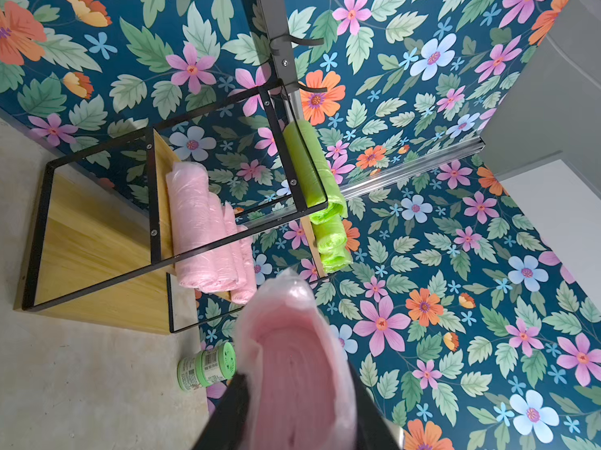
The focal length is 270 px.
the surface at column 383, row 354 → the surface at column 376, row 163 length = 49.4 centimeters
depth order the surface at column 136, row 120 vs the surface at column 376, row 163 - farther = the surface at column 376, row 163
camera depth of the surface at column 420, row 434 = 62.4 centimeters
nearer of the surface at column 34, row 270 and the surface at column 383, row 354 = the surface at column 34, row 270
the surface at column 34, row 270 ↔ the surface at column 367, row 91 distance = 60.7 centimeters
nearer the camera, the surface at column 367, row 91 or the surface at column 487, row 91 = the surface at column 367, row 91
